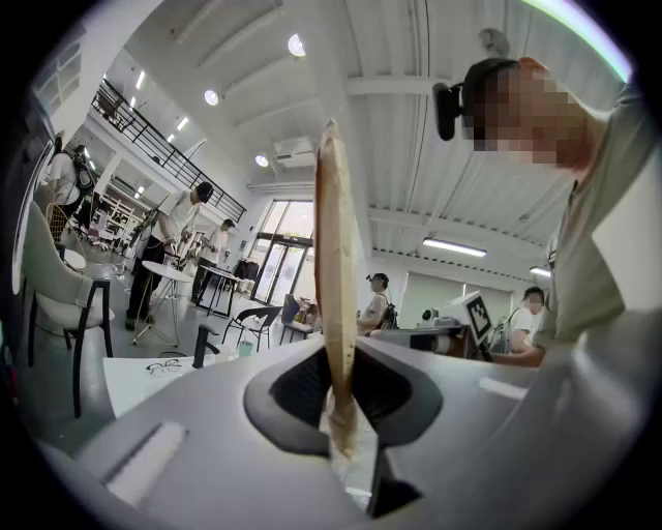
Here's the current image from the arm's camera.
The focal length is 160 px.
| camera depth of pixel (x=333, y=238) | 0.08 metres |
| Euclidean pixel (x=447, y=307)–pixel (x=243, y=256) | 6.35 metres |
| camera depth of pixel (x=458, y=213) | 1.97 metres |
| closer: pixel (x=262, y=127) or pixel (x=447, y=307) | pixel (x=447, y=307) |
